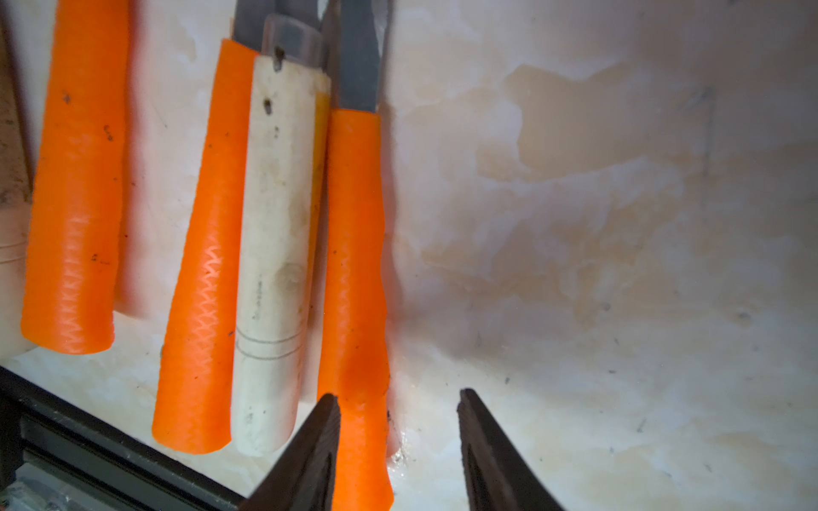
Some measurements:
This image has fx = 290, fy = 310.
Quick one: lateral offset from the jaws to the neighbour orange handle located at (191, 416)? That's 8.1 centimeters left.
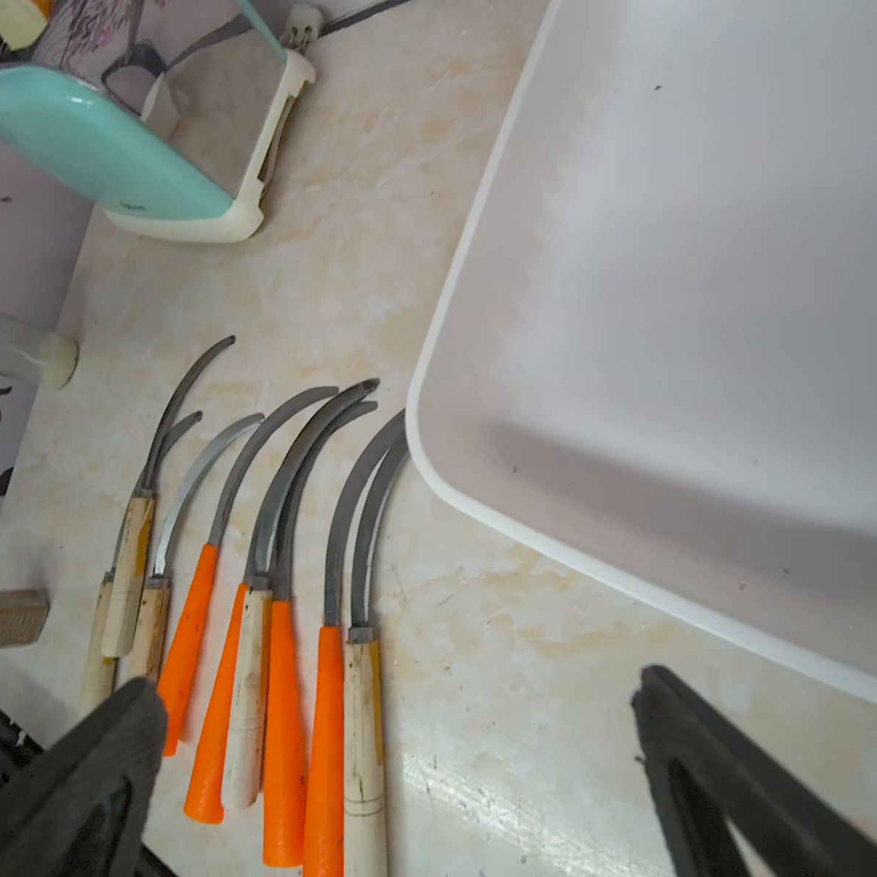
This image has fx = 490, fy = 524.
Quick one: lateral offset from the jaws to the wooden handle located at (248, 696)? That's 10.9 centimeters left.
